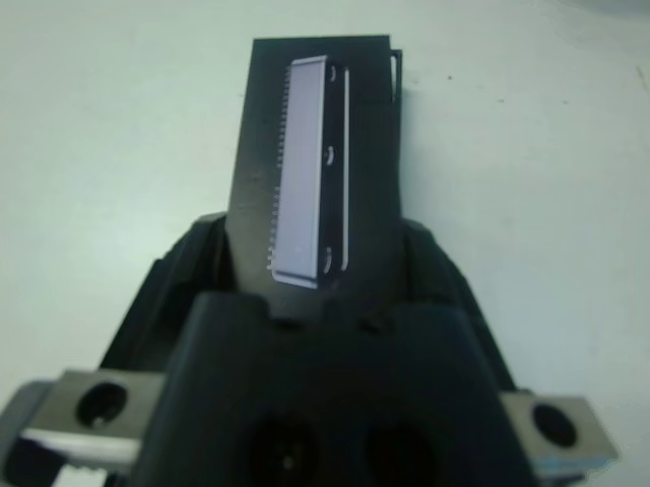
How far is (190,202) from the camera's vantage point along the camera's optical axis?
15.3 cm

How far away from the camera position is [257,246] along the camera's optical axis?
98mm

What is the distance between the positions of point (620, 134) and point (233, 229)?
0.211 meters

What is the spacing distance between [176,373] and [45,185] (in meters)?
0.177

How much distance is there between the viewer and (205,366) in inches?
1.72

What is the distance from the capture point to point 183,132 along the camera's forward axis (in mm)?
167

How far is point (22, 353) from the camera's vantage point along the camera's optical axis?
0.431 ft

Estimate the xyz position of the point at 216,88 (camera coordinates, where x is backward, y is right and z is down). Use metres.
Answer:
(-0.176, -0.053, -0.092)

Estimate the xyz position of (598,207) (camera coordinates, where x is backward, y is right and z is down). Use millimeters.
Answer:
(-146, 145, -19)

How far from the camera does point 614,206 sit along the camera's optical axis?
14.6cm

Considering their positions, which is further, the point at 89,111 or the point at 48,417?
the point at 89,111

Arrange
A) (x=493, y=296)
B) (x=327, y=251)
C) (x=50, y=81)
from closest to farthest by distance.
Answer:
(x=327, y=251), (x=493, y=296), (x=50, y=81)

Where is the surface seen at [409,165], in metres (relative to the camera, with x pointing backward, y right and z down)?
(-0.155, 0.053, -0.041)

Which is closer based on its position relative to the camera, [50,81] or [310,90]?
[310,90]

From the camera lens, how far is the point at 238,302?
0.174 ft

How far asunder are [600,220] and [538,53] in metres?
0.105

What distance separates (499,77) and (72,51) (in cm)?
26.6

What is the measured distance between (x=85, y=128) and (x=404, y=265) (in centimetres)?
19.1

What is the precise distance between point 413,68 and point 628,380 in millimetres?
184

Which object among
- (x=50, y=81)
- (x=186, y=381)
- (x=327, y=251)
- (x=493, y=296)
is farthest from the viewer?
(x=50, y=81)

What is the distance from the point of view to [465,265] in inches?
5.48

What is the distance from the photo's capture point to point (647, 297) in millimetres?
133

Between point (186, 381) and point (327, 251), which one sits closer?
point (186, 381)
